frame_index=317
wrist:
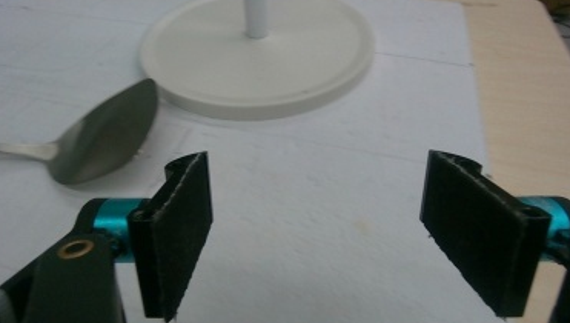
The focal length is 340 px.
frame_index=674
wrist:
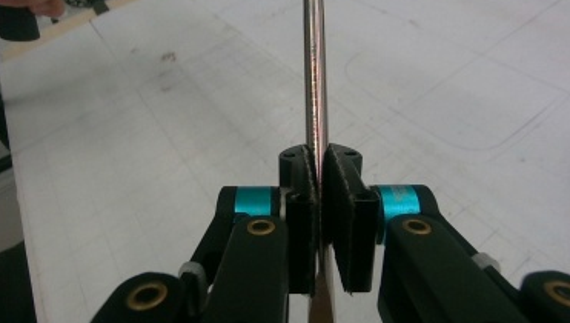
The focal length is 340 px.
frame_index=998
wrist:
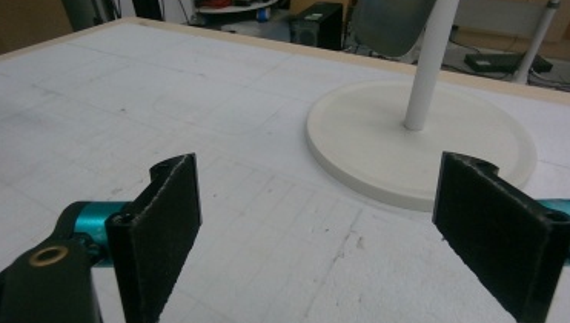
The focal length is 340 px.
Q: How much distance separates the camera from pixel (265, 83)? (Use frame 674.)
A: Its depth is about 11.8 inches.
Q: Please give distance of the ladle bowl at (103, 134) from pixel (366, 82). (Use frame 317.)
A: Around 7.6 inches.
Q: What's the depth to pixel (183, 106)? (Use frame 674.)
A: 11.8 inches, roughly.
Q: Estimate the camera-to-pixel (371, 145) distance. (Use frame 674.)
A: 9.4 inches, roughly.
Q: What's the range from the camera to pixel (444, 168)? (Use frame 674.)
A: Roughly 8.6 inches.
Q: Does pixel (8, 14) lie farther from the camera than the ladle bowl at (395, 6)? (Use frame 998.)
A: Yes
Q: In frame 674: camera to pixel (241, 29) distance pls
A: Looks like 14.4 inches.
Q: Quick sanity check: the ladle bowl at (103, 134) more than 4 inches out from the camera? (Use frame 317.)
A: Yes
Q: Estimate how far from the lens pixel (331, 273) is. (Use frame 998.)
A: I'd estimate 8.3 inches.
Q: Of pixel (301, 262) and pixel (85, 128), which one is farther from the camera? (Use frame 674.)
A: Pixel (85, 128) is further.
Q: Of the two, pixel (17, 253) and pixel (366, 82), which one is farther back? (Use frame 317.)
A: Pixel (366, 82) is farther.
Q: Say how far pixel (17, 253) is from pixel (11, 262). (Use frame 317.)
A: Approximately 0.2 inches.
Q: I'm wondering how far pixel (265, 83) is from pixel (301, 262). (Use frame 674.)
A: Somewhere around 9.5 inches.
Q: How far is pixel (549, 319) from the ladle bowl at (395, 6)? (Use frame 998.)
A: Straight line: 7.9 inches.
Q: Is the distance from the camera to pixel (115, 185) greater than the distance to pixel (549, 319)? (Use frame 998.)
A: Yes
